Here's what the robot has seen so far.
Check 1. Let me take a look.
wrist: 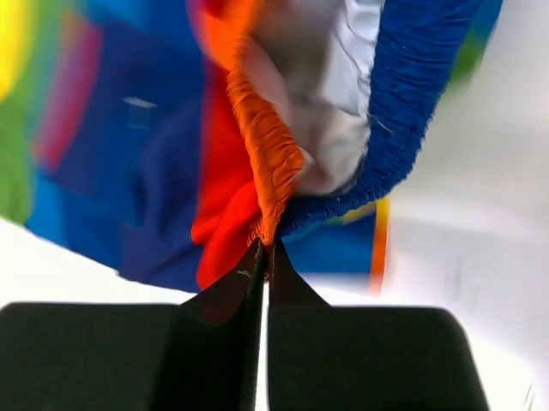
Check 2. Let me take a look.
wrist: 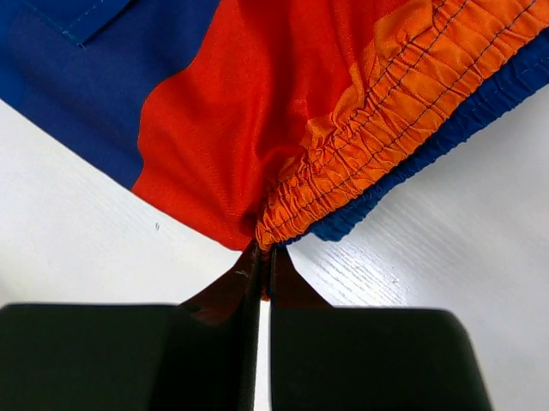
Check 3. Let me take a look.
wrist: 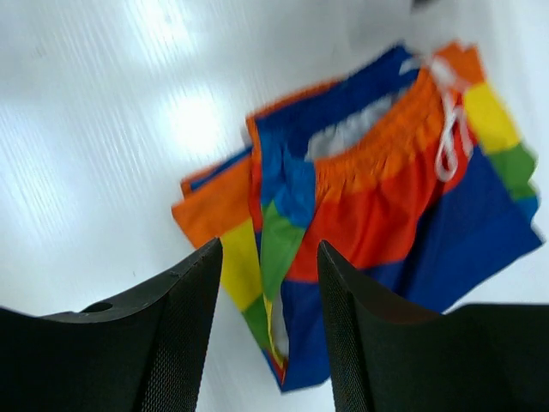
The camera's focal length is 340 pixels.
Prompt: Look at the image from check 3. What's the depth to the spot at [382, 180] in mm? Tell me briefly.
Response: 291 millimetres, roughly.

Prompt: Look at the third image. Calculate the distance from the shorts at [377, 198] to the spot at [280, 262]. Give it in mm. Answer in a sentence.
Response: It's about 102 millimetres.

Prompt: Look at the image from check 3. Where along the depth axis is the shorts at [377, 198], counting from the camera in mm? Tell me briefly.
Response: 294 millimetres.

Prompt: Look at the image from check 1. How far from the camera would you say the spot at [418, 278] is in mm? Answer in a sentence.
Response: It's 243 millimetres away.

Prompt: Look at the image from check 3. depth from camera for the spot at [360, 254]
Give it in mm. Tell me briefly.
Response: About 296 millimetres from the camera.

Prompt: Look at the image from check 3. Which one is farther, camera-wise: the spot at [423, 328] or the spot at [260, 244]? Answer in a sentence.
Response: The more distant is the spot at [260, 244].

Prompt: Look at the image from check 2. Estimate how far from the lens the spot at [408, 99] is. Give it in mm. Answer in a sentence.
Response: I'd say 106 millimetres.

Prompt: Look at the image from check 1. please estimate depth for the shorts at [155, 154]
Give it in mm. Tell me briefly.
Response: Looks like 259 millimetres.

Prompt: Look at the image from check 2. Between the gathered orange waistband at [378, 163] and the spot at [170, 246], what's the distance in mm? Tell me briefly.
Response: Best guess: 150 millimetres.

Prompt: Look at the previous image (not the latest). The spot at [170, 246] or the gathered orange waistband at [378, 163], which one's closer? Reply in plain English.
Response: The gathered orange waistband at [378, 163], by the look of it.

